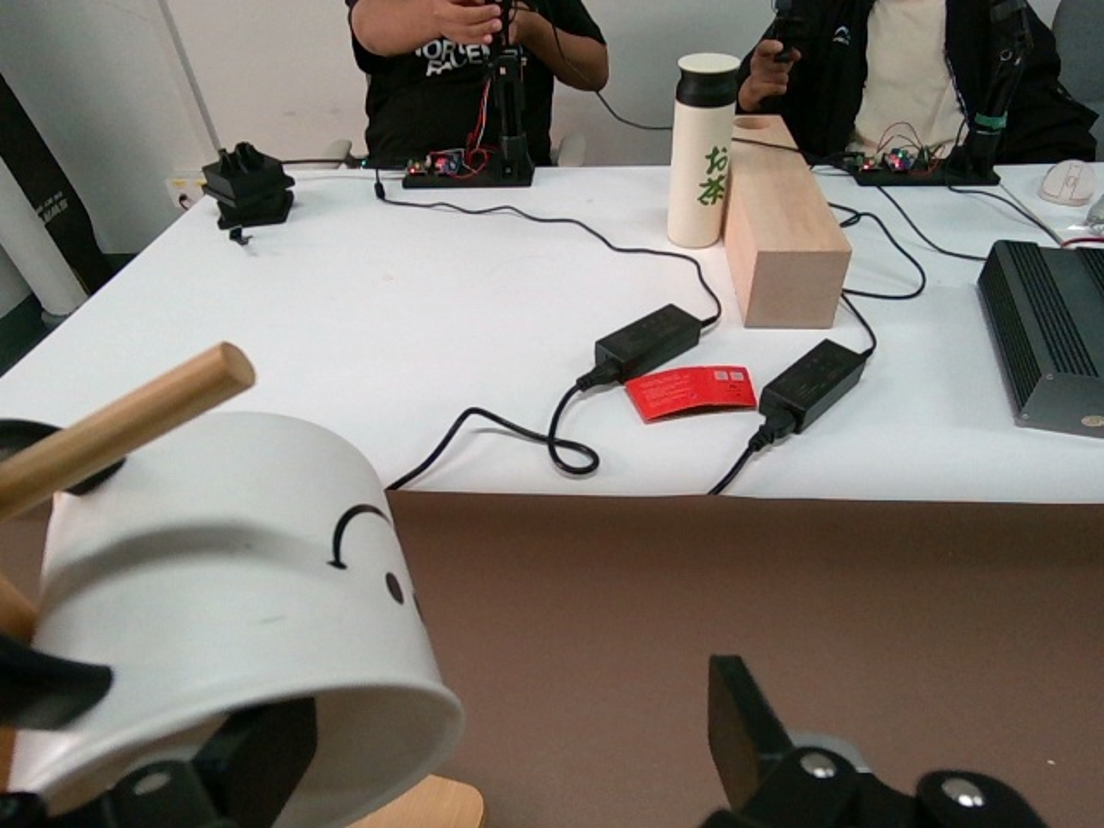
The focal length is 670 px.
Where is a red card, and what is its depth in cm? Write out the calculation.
Position in the image: (708, 387)
Edge pixels: (632, 399), (751, 382)
Apparent size = sqrt((751 - 632)**2 + (399 - 382)**2) = 120 px
True size ~ 11.7 cm
Depth = focal length * true size / apparent size = 670 * 11.7 / 120 = 65.3 cm
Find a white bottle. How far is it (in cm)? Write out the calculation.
Position in the image: (708, 90)
Edge pixels: (693, 248), (710, 53)
Apparent size = sqrt((710 - 693)**2 + (248 - 53)**2) = 196 px
True size ~ 21.9 cm
Depth = focal length * true size / apparent size = 670 * 21.9 / 196 = 74.9 cm
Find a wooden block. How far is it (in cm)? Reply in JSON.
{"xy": [787, 249], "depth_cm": 66.1}
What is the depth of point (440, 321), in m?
0.750
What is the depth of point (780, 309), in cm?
70.3
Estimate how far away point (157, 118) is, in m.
2.003
